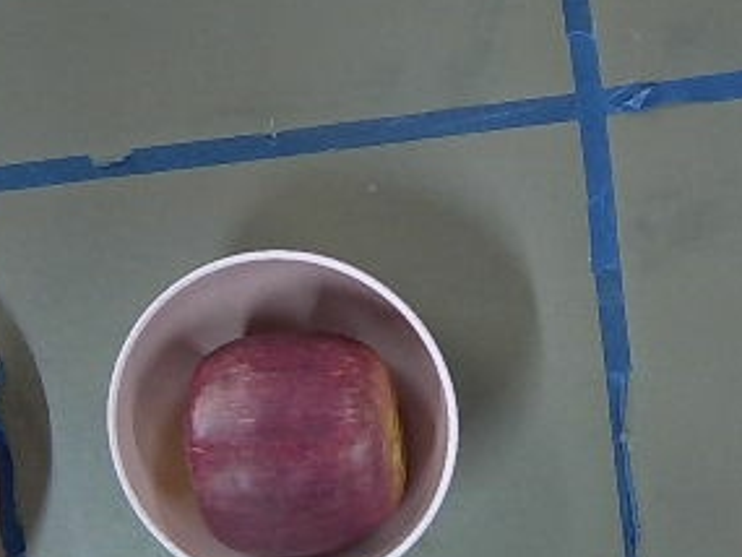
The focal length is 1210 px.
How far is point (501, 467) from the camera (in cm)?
46.3
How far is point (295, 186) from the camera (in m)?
0.456
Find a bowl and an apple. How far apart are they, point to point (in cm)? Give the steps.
Bowl: pixel (282, 290), depth: about 43.7 cm
Apple: pixel (292, 415), depth: about 40.5 cm
Gap across the image: about 4.0 cm
Depth gap = 43.7 - 40.5 = 3.2 cm
Distance = sqrt(gap across the image^2 + depth gap^2) = sqrt(4.0^2 + 3.2^2) = 5.1 cm
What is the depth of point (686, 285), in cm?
44.8
